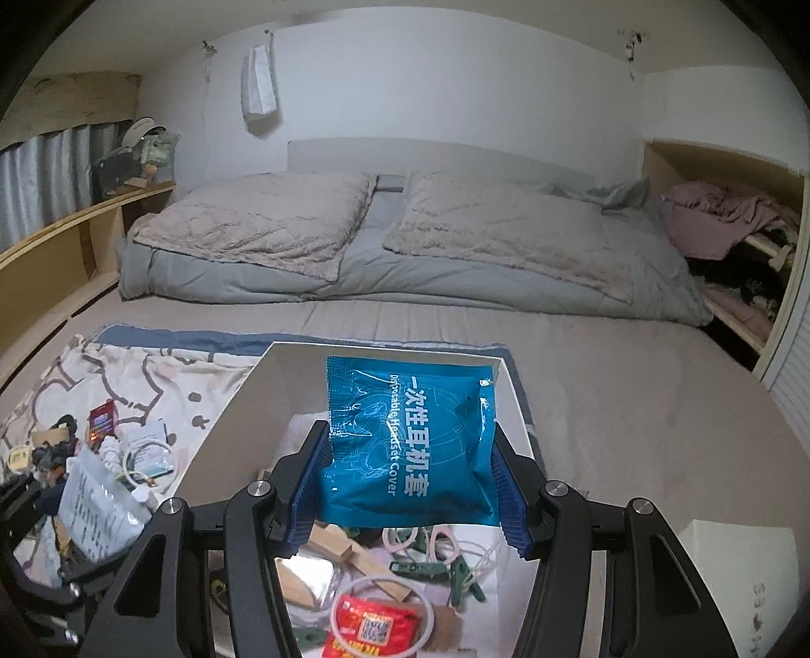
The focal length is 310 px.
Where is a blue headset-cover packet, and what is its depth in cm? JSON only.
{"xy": [405, 440], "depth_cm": 9.7}
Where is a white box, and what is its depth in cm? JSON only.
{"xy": [253, 384], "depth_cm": 29.2}
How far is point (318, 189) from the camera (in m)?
0.814
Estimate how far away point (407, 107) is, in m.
0.833
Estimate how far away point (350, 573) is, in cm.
21.9
